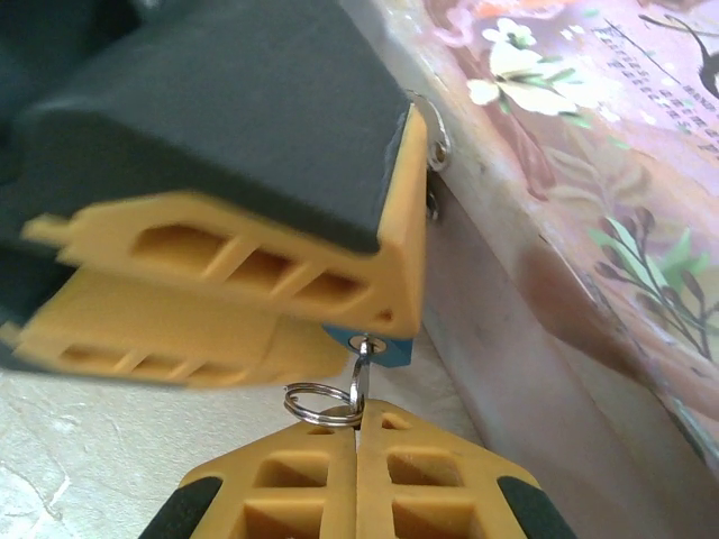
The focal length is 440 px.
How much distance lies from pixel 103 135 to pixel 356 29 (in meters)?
0.046

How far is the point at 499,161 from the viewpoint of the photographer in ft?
0.270

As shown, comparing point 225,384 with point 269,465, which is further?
point 225,384

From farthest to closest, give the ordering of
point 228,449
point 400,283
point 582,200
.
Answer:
point 228,449
point 582,200
point 400,283

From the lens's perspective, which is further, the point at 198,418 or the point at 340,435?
the point at 198,418

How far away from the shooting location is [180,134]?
0.037 metres

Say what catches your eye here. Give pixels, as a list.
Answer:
- key (361, 376)

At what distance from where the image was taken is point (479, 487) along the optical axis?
0.202 feet

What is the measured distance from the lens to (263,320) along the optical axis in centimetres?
9.1

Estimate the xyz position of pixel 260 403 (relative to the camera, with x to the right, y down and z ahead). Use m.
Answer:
(-0.033, 0.044, 0.142)

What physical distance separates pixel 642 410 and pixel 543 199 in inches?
1.48

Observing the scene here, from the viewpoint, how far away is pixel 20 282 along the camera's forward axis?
65mm

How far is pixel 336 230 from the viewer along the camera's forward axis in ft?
0.164

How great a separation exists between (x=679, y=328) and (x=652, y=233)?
0.73 inches

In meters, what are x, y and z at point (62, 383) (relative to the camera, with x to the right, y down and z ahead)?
(-0.097, 0.038, 0.141)

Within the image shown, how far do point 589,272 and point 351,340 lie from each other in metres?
0.049

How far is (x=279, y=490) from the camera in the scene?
61 millimetres

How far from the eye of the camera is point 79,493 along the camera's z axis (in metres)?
0.126
